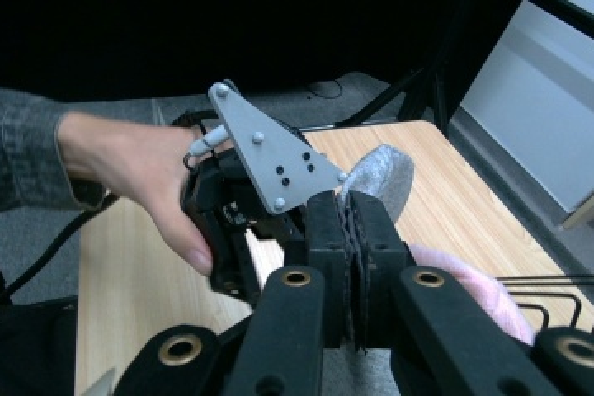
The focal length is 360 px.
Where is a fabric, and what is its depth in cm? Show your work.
Pixel: (14, 174)
Edge pixels: (32, 96), (32, 205)
Size in pixels = 205 - 96 = 109 px
True size ≈ 7.5 cm
Distance from the camera = focal length × true size / size in pixels = 360 × 7.5 / 109 = 24.8 cm
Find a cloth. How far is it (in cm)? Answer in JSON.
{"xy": [482, 286], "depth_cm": 21.7}
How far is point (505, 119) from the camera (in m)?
1.551
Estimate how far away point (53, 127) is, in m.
0.230
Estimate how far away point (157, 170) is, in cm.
22.4
